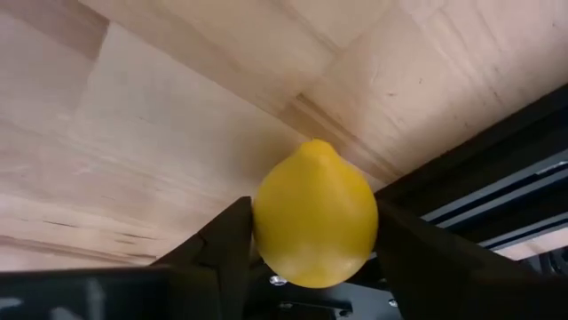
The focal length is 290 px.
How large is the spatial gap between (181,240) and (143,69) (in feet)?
0.334

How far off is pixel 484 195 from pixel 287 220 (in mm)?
76

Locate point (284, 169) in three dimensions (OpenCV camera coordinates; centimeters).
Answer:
(0.1, 0.2, 8.9)

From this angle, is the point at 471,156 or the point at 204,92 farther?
the point at 471,156

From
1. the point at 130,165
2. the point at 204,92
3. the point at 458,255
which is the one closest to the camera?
the point at 458,255

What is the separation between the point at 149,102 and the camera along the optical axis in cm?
8.7

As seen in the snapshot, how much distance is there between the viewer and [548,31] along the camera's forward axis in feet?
0.266

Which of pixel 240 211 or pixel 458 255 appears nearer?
pixel 458 255

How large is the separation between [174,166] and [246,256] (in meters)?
0.046

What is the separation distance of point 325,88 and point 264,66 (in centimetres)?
2.0

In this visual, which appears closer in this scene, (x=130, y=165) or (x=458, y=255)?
(x=458, y=255)

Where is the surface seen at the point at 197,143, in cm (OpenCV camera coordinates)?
(-3.0, -0.7, 10.2)

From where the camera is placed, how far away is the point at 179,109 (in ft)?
0.296

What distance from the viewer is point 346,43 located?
7.8 cm

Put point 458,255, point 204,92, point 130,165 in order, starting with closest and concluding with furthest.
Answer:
point 458,255
point 204,92
point 130,165

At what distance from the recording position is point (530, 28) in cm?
8.0

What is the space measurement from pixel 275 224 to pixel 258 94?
1.58 inches

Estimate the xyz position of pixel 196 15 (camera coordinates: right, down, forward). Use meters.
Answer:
(-0.021, -0.036, 0.070)

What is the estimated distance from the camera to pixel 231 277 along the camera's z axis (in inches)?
2.84

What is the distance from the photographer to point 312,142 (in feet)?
0.284

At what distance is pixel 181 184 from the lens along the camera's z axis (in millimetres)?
118

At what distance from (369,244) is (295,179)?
3.3cm

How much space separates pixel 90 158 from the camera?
0.103m
